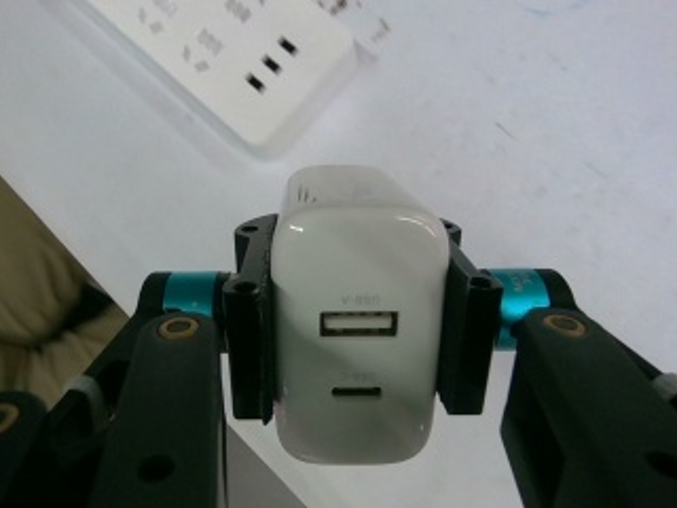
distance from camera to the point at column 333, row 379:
0.09m
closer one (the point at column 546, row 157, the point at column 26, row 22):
the point at column 546, row 157
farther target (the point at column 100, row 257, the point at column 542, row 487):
the point at column 100, row 257
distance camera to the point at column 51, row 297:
0.48m
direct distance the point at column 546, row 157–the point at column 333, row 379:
0.23m
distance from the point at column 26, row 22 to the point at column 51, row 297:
0.29m
